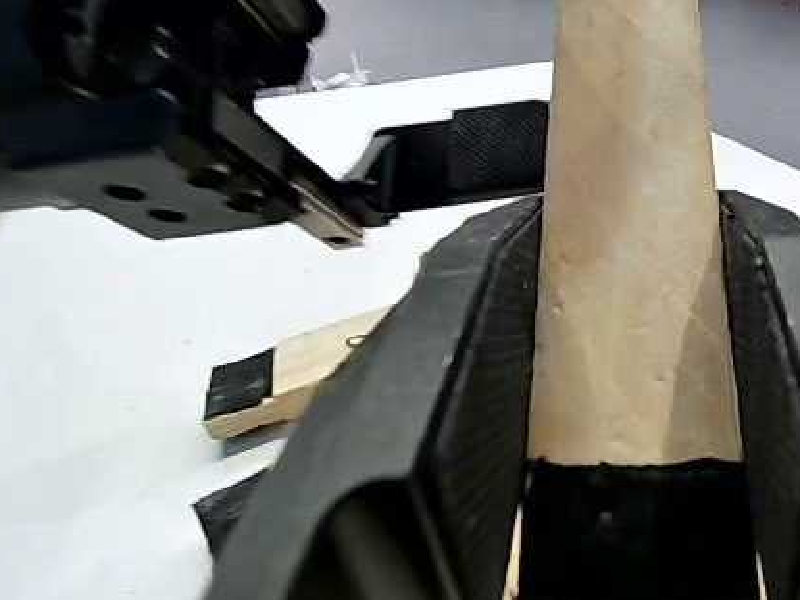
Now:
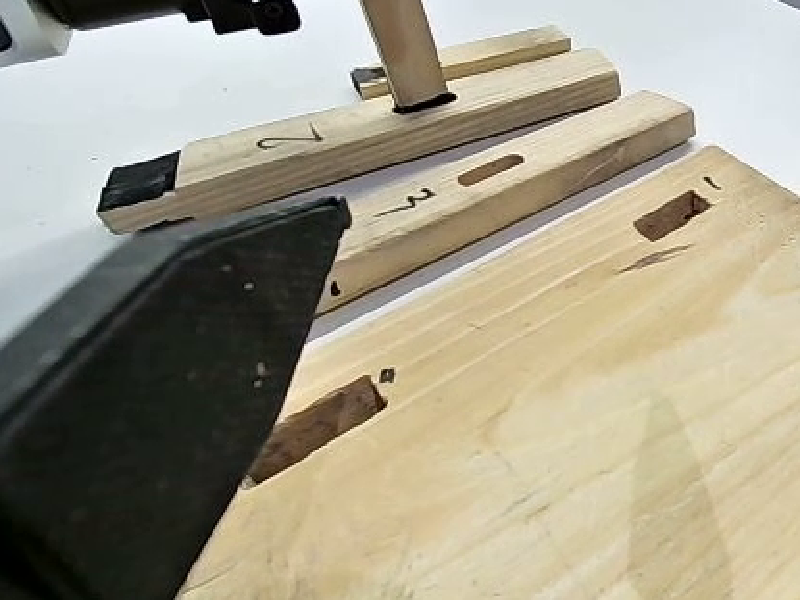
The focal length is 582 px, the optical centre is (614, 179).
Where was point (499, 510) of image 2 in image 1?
out of view
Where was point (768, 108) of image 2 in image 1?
out of view
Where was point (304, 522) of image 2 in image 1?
out of view
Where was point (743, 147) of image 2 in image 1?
hidden
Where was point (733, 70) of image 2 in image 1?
hidden
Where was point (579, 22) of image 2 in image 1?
hidden
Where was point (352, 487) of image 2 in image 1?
out of view
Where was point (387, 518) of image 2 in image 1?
out of view
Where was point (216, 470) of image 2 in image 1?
on the gripper
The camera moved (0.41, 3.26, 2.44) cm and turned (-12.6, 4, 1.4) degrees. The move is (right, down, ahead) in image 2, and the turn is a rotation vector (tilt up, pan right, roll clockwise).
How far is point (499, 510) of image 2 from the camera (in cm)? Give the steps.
In image 1: out of view, so can't triangulate
Estimated depth ≈ 14.5 cm
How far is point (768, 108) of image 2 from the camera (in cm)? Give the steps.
In image 1: out of view, so can't triangulate
Estimated depth ≈ 34.8 cm
